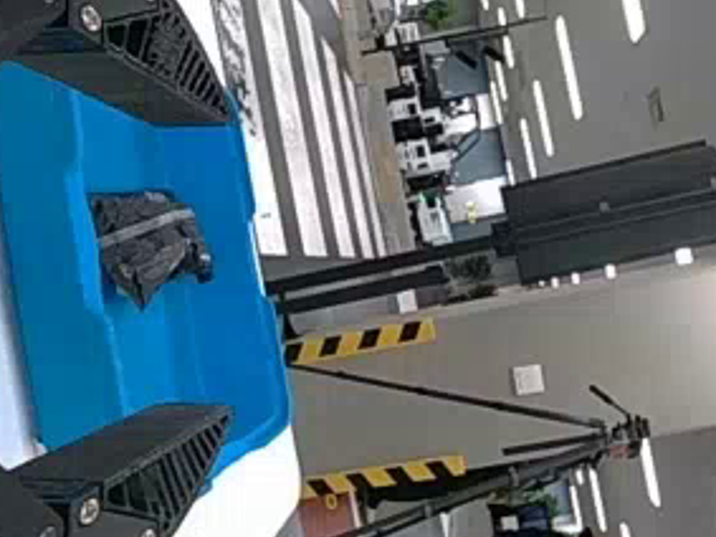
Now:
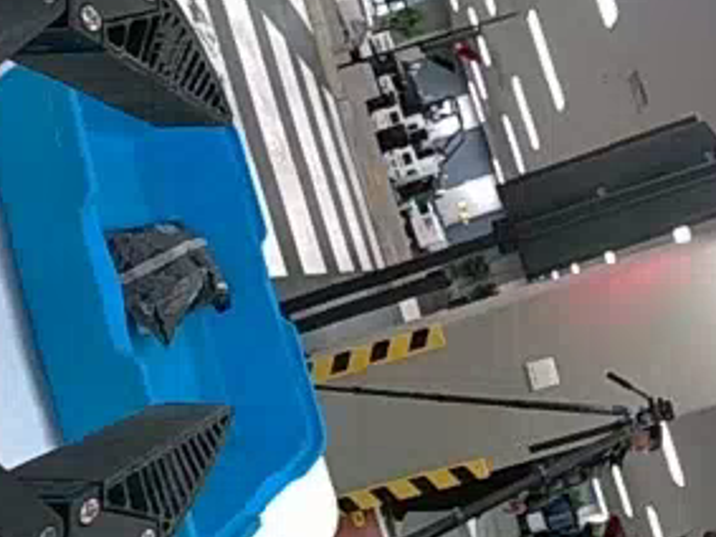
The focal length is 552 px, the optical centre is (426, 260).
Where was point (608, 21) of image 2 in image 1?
[634, 36]
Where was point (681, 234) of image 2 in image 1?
[683, 255]
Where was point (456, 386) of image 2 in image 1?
[441, 382]
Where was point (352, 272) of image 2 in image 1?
[352, 257]
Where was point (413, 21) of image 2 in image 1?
[442, 14]
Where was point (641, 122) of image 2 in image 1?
[652, 140]
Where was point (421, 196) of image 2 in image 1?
[430, 190]
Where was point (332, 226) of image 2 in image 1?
[337, 210]
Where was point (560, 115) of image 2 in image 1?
[577, 123]
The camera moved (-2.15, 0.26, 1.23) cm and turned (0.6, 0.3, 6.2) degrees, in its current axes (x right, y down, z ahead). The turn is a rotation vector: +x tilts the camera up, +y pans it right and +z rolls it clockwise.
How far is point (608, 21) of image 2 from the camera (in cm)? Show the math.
Match in image 1: (634, 36)
Lens distortion: small
Corrected for the turn = (634, 36) rotated by (-0.6, -0.3, -6.2) degrees = (605, 22)
Shift in x = 605 - 608 = -3 px, too small to triangulate
Depth ≈ 455.0 cm
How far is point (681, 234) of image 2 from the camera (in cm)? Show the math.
Match in image 1: (683, 255)
Lens distortion: small
Corrected for the turn = (683, 255) rotated by (-0.6, -0.3, -6.2) degrees = (678, 233)
Shift in x = 678 - 681 = -3 px, too small to triangulate
Depth ≈ 425.6 cm
